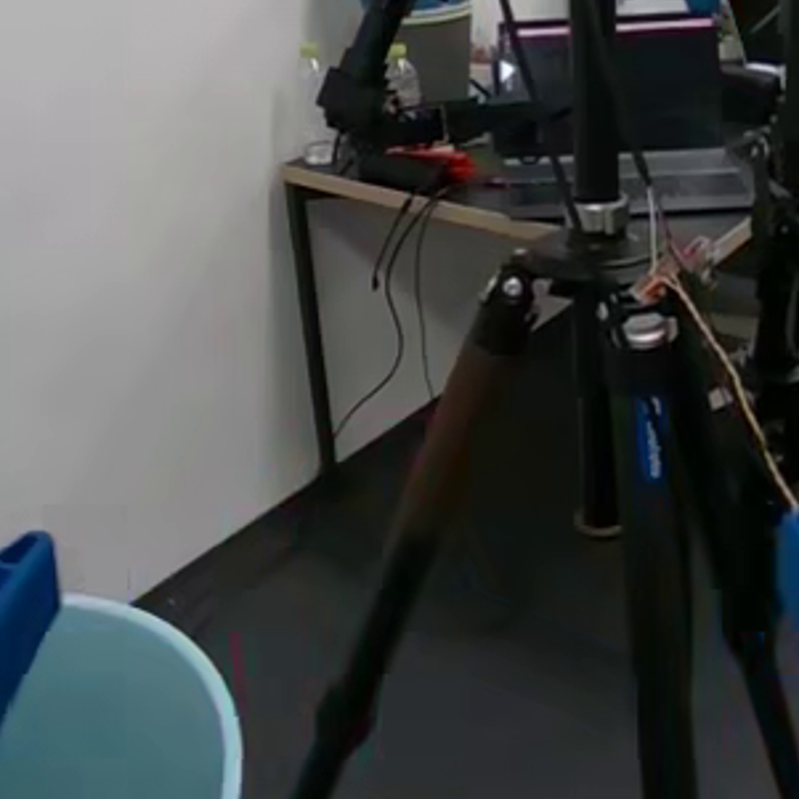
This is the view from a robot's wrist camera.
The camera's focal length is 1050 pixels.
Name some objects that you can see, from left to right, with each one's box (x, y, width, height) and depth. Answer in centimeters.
1. clear plastic bottle: [297, 42, 37, 125], 186.5 cm
2. laptop: [494, 16, 260, 204], 168.4 cm

